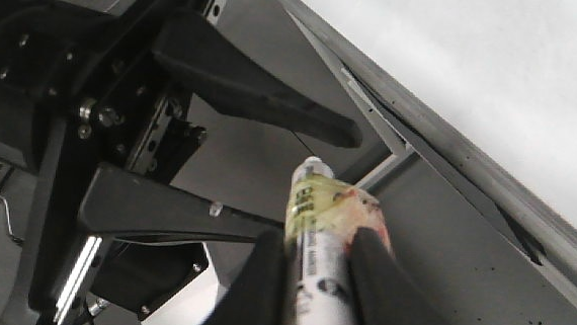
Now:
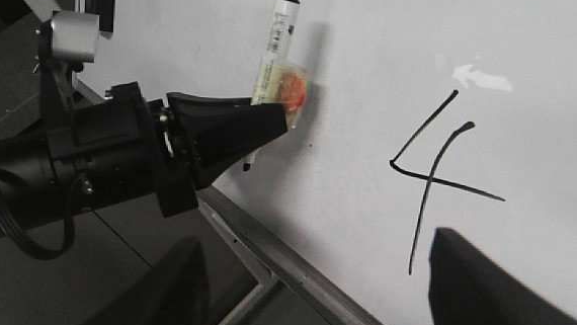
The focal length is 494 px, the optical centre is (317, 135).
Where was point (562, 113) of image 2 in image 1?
out of view
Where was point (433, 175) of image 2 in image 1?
out of view
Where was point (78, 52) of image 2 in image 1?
moved
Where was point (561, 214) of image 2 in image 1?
out of view
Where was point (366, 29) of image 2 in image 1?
out of view
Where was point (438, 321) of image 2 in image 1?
on the gripper
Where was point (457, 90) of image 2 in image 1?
out of view
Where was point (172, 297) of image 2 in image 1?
on the gripper
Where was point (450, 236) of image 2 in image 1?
on the gripper
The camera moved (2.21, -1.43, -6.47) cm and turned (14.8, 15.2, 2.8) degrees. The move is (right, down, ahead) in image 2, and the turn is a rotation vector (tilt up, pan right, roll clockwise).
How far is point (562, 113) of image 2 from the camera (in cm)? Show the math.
Same point in image 1: out of view, so can't triangulate
Depth by eye ~ 22.7 cm
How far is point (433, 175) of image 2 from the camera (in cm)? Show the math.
Same point in image 1: out of view, so can't triangulate
Depth by eye ~ 28.5 cm
